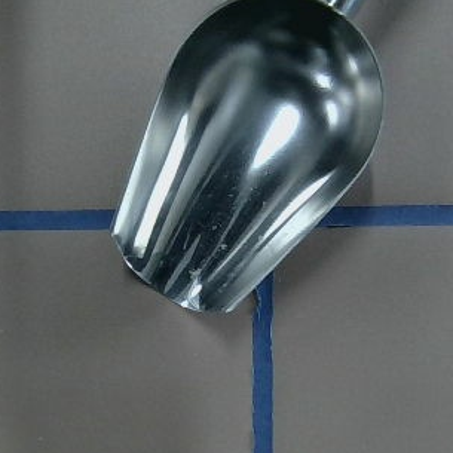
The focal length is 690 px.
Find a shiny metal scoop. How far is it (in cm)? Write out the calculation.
Position in the image: (248, 143)
Endpoints: (164, 83), (368, 159)
Apparent size = sqrt((368 - 164)^2 + (159 - 83)^2) = 218 px
Physical size ≈ 9.7 cm
Depth = focal length * physical size / apparent size = 690 * 9.7 / 218 = 30.7 cm
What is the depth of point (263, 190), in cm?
31.6
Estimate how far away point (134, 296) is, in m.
0.344
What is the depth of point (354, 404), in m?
0.334
